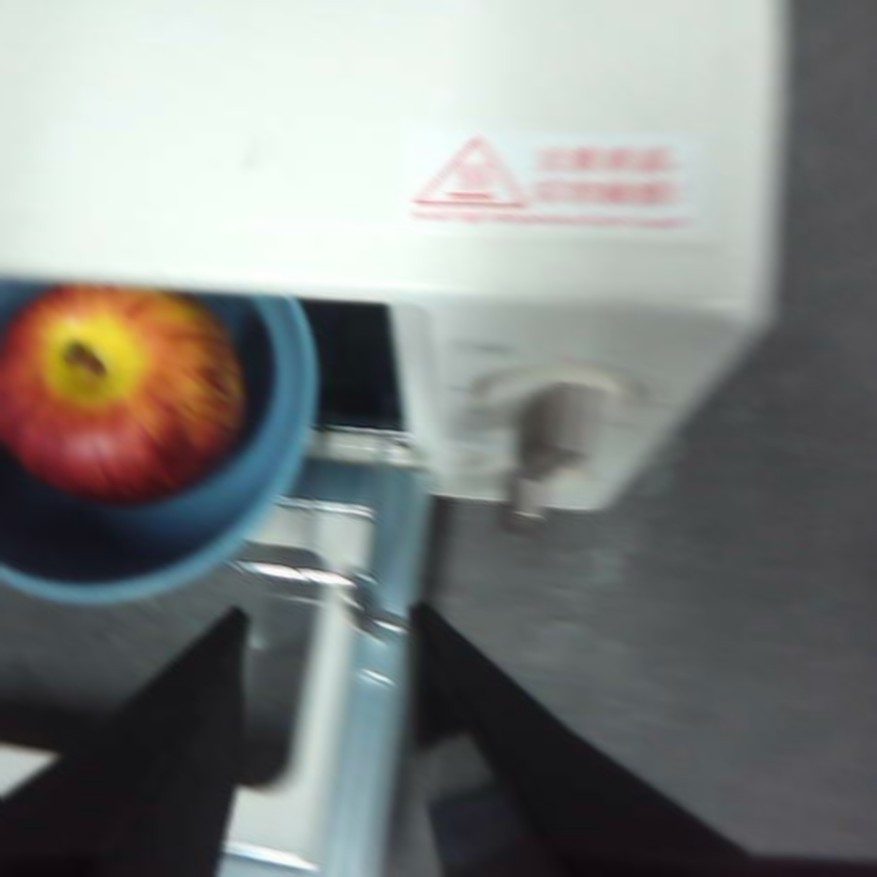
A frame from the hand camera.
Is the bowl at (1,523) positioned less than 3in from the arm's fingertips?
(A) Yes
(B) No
(B)
